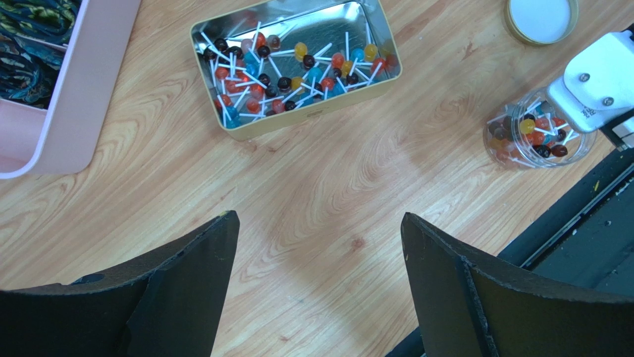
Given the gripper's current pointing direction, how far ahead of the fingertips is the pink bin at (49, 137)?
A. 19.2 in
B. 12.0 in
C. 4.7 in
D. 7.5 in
C. 4.7 in

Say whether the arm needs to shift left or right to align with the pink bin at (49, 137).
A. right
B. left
B. left

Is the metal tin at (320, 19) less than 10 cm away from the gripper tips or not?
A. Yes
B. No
B. No

